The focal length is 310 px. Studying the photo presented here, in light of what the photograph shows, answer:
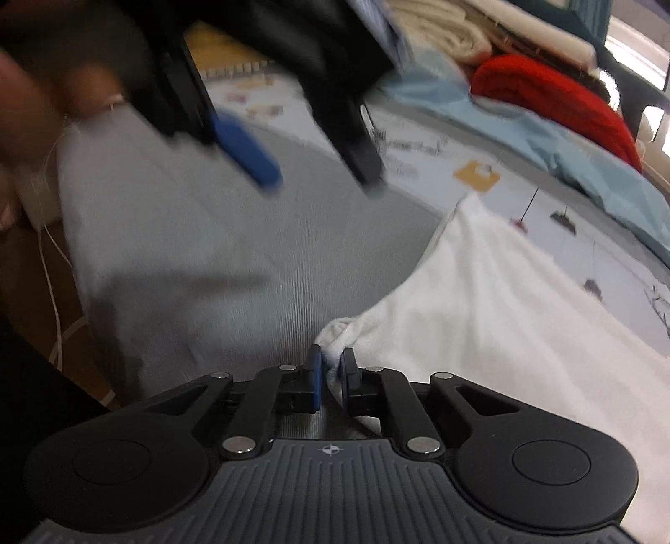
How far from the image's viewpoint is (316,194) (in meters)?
0.341

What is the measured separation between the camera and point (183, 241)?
10.37 inches

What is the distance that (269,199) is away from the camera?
0.324 meters

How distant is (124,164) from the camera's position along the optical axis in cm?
36.4

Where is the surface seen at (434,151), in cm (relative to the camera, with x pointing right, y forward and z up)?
(17.9, 49.6, 22.7)

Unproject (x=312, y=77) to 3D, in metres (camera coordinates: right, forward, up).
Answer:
(-0.007, 0.089, 0.068)

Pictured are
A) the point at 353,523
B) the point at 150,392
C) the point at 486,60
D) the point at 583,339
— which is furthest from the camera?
the point at 486,60

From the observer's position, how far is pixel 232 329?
0.208m

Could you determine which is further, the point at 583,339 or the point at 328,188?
the point at 328,188

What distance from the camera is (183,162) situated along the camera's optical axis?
14.55 inches

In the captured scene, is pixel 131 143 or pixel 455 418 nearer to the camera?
pixel 455 418

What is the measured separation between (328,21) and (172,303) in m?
0.209

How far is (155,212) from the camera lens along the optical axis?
0.289m

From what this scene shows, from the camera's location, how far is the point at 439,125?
631 millimetres

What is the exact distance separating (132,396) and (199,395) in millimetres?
131

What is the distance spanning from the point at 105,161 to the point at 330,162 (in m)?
0.357

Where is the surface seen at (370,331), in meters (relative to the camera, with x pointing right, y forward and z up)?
(0.021, 0.170, -0.027)

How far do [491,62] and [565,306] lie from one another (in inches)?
30.32

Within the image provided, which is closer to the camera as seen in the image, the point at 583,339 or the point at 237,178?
the point at 583,339

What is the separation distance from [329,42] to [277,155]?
1.119 ft

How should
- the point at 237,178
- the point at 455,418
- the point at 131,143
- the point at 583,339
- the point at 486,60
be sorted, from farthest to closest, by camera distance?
the point at 486,60 → the point at 131,143 → the point at 237,178 → the point at 583,339 → the point at 455,418

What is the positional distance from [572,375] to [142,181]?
1.635 feet

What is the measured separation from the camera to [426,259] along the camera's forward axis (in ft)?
0.771
